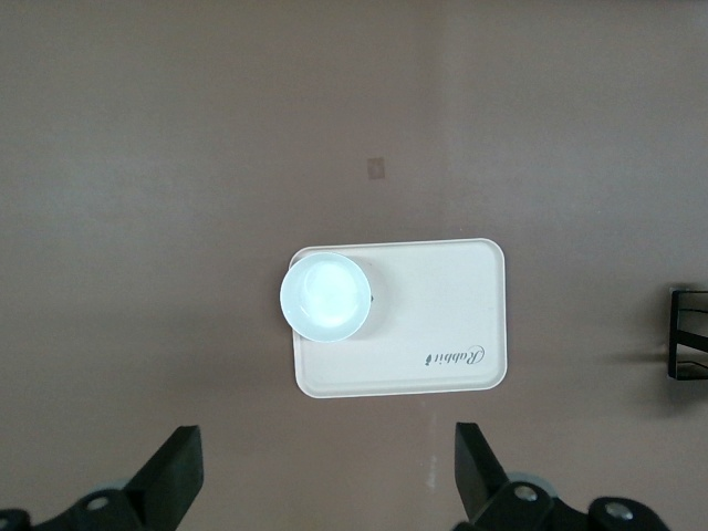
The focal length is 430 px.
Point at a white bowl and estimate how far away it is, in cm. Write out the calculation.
Location: (325, 290)
Edges: (280, 297), (371, 297)
Apparent size = 371 - 280 = 91 px
True size: about 12.0 cm
Distance = focal length * true size / apparent size = 430 * 12.0 / 91 = 56.7 cm
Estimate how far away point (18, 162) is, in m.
0.601
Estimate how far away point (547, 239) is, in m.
0.612
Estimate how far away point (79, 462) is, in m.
0.632
